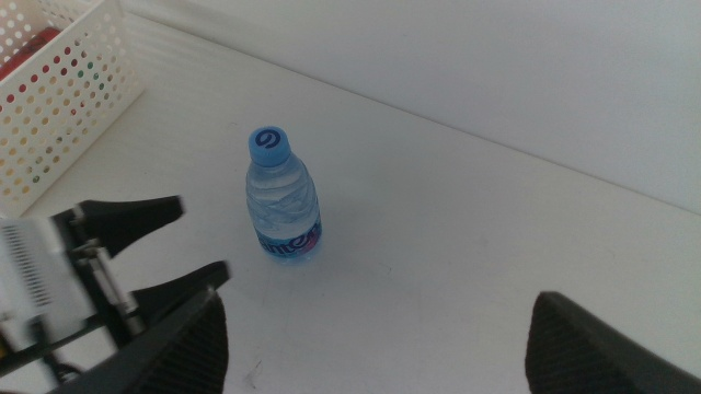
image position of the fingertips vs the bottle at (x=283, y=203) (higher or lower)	lower
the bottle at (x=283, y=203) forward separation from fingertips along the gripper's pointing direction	11.9in
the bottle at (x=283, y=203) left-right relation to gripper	left
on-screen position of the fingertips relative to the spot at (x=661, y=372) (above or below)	above
